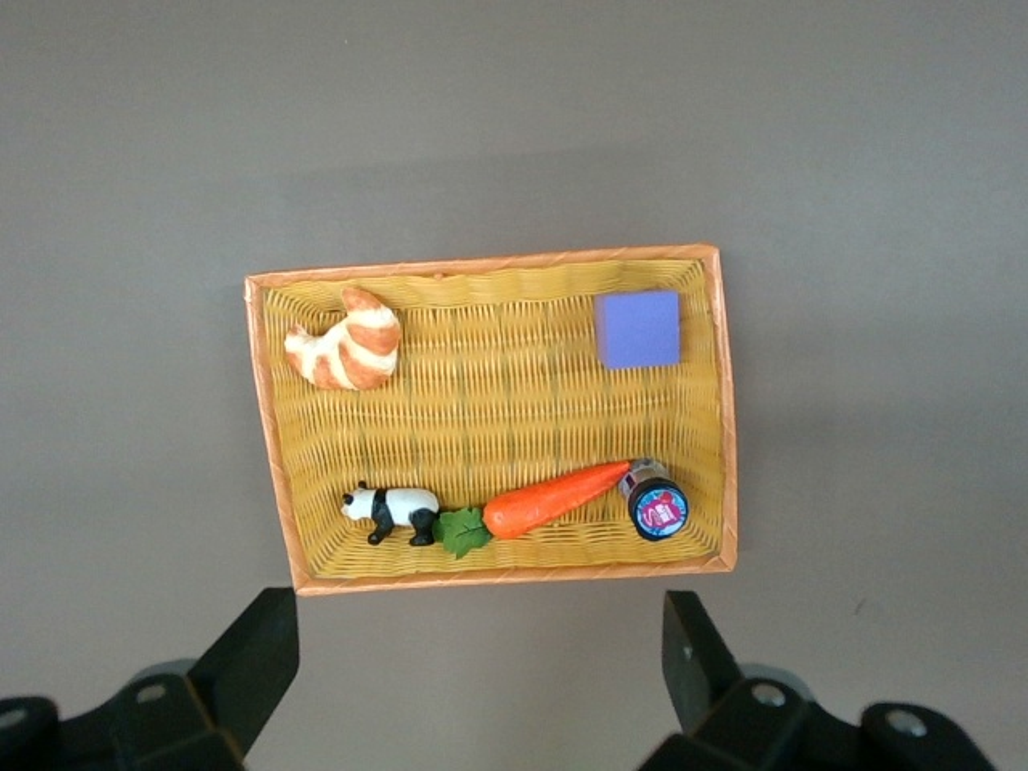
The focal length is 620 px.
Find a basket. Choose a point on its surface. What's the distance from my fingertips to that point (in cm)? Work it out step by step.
Where the fingertips would meet: pixel (480, 627), depth: about 16.4 cm
Basket: pixel (501, 400), depth: about 59.0 cm
Ahead = object depth - fingertip depth = 59.0 - 16.4 = 42.6 cm
Right of the fingertips: about -0.6 cm
Down from the fingertips: about -5.4 cm
Straight-line distance = sqrt(ahead^2 + right^2 + down^2) = sqrt(42.6^2 + (-0.6)^2 + (-5.4)^2) = 42.9 cm
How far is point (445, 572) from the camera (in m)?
0.556
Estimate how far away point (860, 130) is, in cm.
55.7
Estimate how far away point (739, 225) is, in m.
0.570
